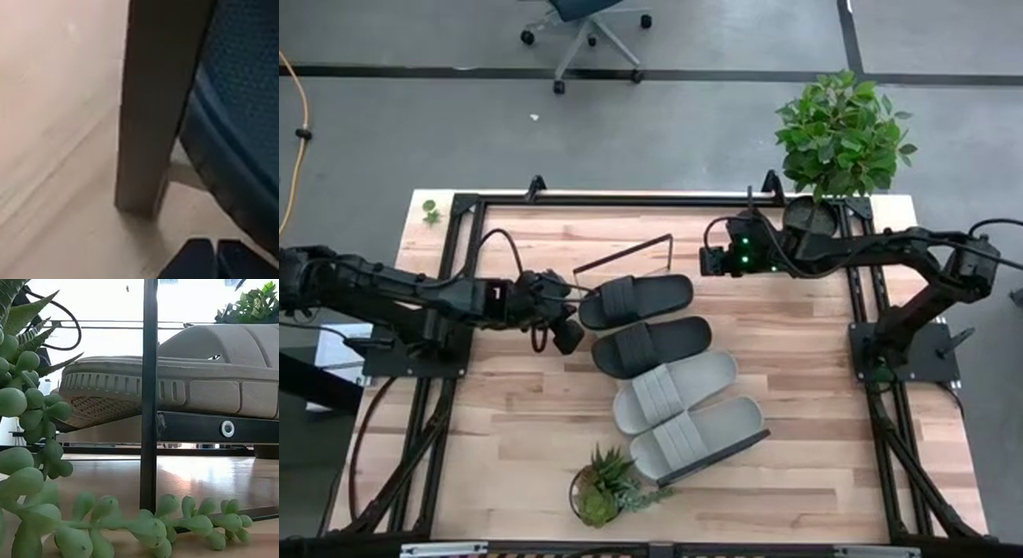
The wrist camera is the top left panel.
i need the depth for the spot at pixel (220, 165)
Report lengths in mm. 109
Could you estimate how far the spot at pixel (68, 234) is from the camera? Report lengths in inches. 6.6
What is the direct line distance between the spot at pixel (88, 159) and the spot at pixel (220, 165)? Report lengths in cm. 7.3
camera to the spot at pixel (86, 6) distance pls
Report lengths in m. 0.194
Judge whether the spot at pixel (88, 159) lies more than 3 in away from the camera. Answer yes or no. Yes.
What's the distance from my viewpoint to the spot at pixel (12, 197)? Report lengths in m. 0.171
